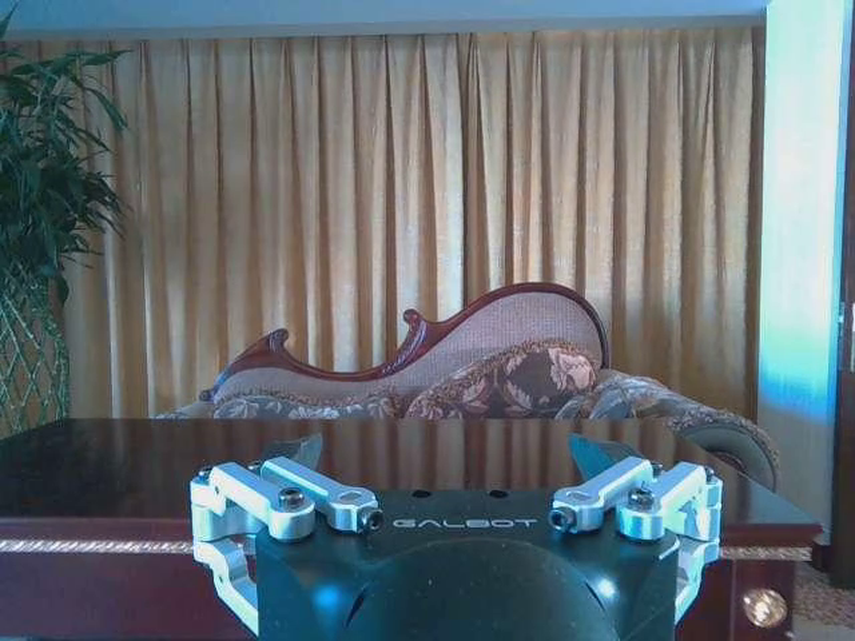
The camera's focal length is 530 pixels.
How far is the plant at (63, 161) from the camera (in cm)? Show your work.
Actual size ≈ 101.1 cm
Edges: (63, 55), (63, 301)
Size in the image = 301 − 55 = 246 px
Distance = focal length × actual size / size in the image = 530 × 101.1 / 246 = 217.8 cm
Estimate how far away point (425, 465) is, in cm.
76.0
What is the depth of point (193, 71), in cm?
269.2
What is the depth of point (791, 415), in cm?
209.1
